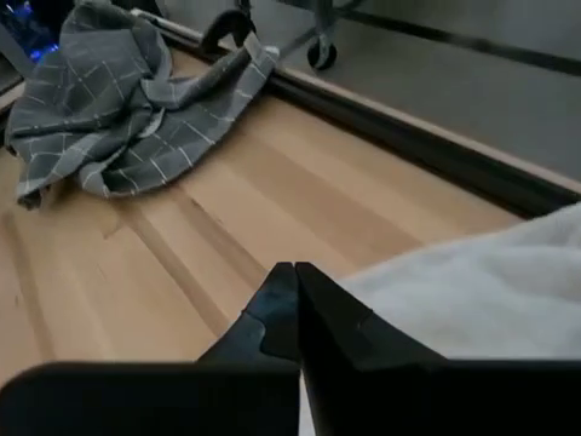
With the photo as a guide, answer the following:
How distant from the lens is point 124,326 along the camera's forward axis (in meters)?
0.298

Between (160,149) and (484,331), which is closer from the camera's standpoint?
(484,331)

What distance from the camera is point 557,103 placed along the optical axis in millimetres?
1264

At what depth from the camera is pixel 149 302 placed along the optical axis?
0.305 metres

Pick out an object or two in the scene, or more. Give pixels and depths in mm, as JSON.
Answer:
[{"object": "white cloth", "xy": [511, 285], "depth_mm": 245}]

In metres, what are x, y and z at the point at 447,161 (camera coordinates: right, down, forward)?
(0.116, -0.042, 0.306)

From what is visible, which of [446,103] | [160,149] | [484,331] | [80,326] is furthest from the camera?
[446,103]

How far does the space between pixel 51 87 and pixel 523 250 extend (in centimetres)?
53.3

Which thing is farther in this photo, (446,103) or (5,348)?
(446,103)

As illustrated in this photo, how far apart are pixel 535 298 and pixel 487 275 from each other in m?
0.027

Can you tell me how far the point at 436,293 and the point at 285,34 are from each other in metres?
1.963

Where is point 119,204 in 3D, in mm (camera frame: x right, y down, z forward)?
(-175, -14, 387)

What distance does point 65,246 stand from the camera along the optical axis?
370 millimetres

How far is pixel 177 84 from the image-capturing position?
473 millimetres

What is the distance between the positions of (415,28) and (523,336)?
69.55 inches

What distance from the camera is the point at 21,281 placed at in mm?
356

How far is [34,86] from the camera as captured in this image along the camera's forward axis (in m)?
0.468

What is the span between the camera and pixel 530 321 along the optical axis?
0.756 feet
